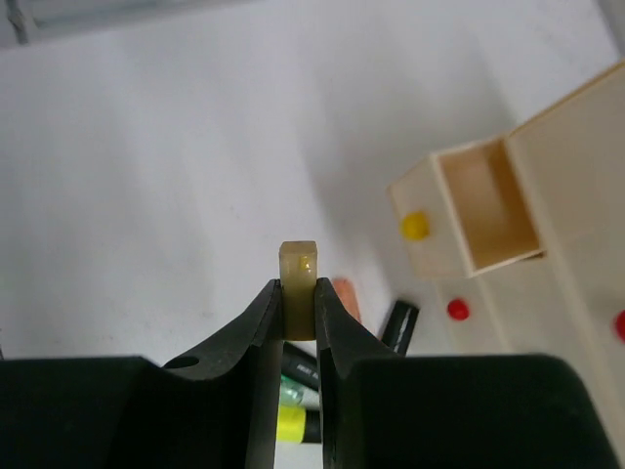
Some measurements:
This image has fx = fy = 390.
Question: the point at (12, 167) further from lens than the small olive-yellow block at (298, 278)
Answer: yes

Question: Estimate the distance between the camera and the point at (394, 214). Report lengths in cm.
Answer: 37.7

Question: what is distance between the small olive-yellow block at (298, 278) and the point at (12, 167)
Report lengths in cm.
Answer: 32.5

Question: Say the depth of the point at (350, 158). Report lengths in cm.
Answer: 37.6

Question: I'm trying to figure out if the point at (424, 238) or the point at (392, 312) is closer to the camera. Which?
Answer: point at (424, 238)

